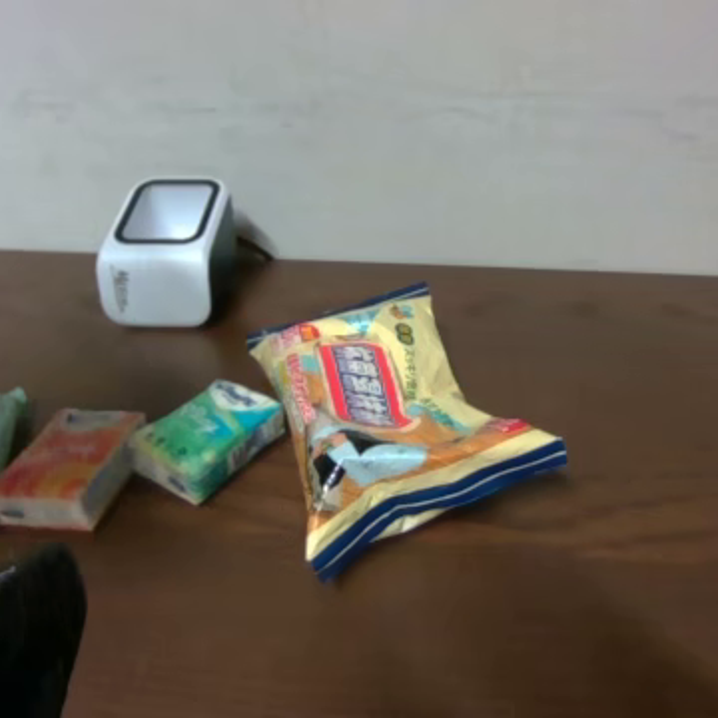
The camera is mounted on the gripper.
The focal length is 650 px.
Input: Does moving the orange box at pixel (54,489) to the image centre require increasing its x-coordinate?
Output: yes
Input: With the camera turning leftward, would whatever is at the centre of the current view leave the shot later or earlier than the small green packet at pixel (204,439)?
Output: earlier
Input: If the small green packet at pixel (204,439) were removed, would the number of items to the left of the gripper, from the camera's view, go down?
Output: yes
